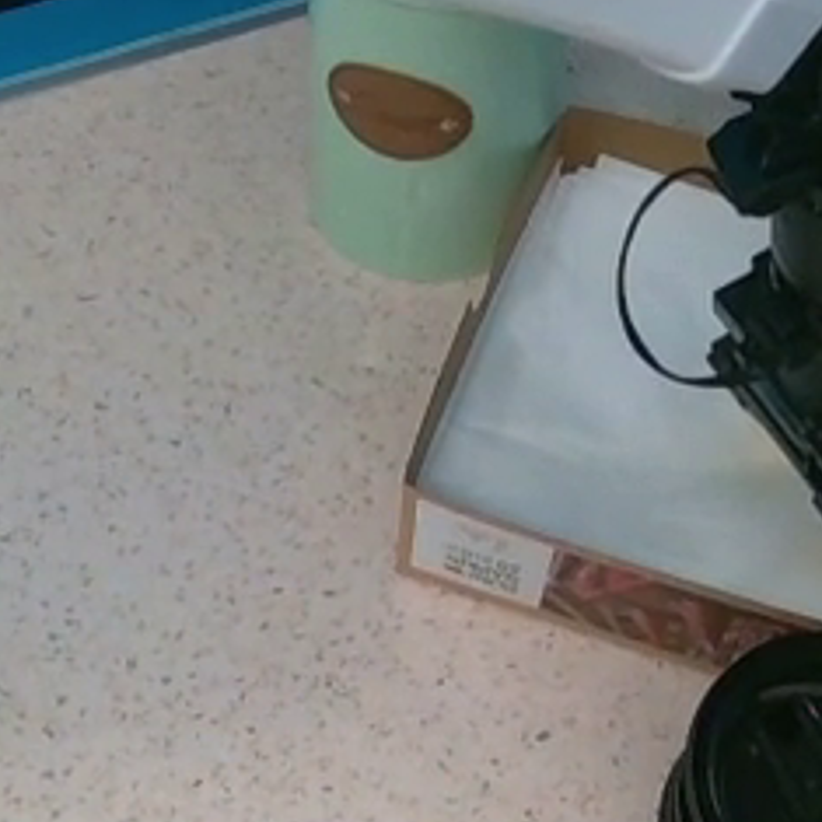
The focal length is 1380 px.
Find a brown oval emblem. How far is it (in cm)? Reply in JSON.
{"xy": [393, 113], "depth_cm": 52.2}
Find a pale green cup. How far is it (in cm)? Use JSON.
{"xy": [424, 201], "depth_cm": 55.6}
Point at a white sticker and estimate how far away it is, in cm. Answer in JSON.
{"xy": [494, 568], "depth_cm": 48.2}
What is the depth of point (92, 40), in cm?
67.9
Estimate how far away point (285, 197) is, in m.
0.616
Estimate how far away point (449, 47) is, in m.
0.497
